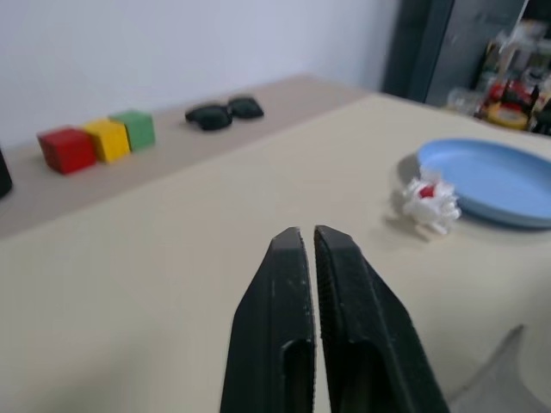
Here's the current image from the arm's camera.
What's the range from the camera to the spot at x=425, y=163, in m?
0.442 m

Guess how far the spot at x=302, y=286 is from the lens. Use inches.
2.6 in

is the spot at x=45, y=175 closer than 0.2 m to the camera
no

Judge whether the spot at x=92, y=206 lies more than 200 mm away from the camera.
yes

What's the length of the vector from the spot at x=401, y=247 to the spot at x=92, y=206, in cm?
30.3 cm

